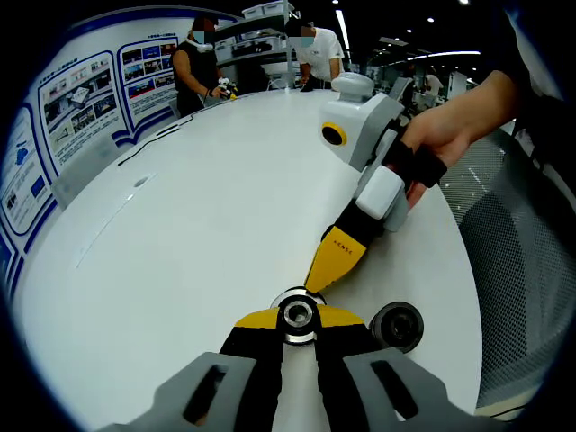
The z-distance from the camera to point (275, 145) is 374 mm.
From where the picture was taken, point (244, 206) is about 234 mm away.
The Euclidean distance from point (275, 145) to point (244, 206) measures 199 mm.
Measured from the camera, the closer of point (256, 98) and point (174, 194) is point (174, 194).
